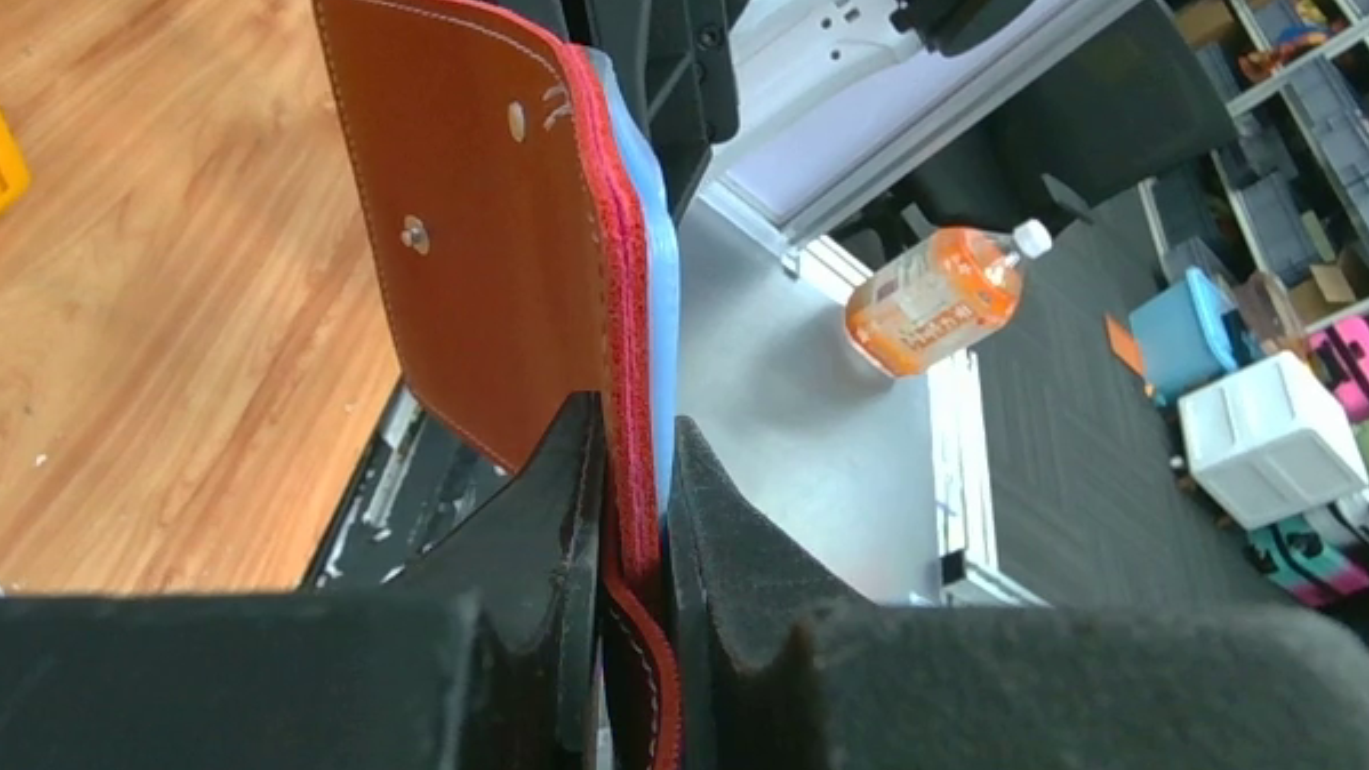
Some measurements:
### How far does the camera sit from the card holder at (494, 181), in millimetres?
The card holder at (494, 181) sits about 155 millimetres away.

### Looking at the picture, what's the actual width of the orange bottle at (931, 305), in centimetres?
Close to 10.4 centimetres.

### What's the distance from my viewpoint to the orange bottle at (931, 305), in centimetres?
About 91.1 centimetres.

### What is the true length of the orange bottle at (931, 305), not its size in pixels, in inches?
About 8.0 inches, I think.

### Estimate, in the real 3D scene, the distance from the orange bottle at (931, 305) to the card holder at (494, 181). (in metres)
approx 0.809 metres

